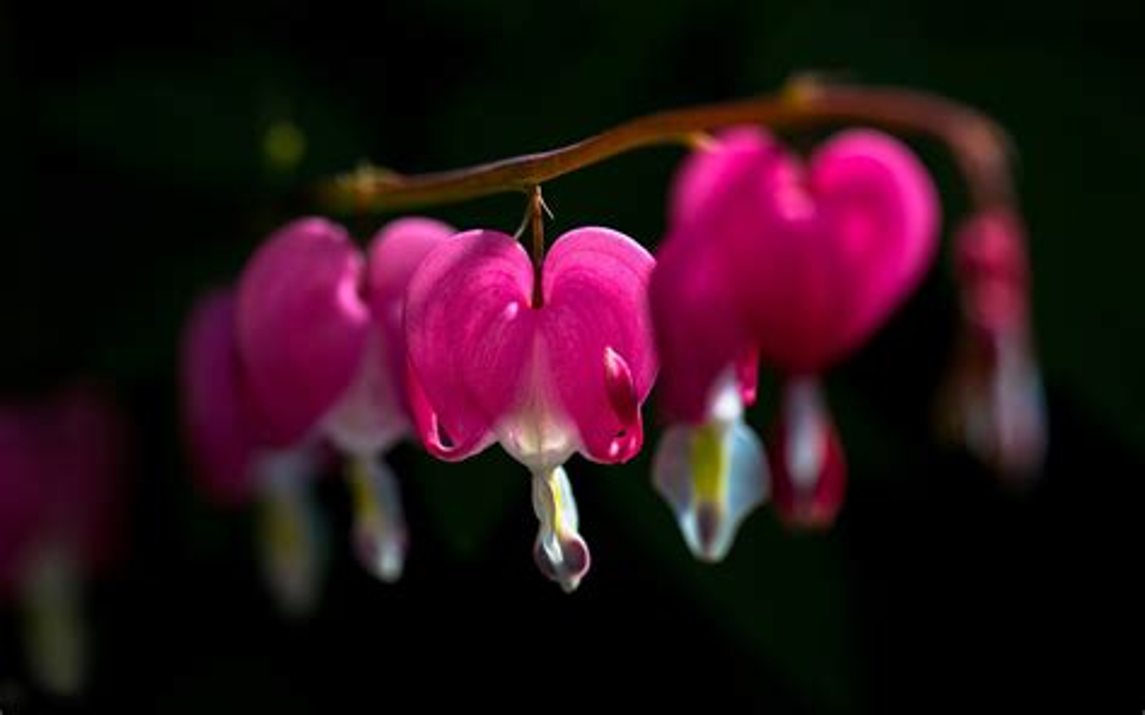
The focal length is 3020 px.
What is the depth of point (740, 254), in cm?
27.5
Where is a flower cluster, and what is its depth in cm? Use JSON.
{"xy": [597, 351], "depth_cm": 28.8}
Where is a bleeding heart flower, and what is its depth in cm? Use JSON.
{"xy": [779, 303], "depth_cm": 27.3}
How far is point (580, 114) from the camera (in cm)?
38.3
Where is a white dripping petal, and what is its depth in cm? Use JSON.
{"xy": [713, 474], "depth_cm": 29.6}
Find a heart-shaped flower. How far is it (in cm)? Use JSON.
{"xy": [332, 358], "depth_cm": 31.2}
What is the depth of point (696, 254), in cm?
27.7
